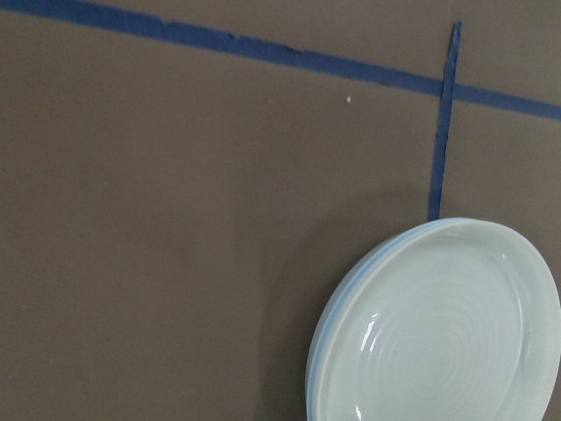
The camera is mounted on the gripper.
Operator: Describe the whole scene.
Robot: Pale, round dishes that look stacked sit in the lower right, over a plain brown-grey surface. Strips of blue tape cross the surface, with a long one along the top and a shorter one meeting it on the right. The rest of the surface is mostly empty apart from a few small specks.
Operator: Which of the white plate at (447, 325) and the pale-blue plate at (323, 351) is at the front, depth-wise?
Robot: The pale-blue plate
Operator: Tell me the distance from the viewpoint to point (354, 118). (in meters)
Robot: 0.228 metres
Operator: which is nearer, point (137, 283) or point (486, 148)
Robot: Point (137, 283)
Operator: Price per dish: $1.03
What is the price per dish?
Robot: The price per dish is $1.03.
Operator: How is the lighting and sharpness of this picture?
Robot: Dim and slightly soft.
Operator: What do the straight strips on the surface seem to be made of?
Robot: They seem to be made of adhesive tape.
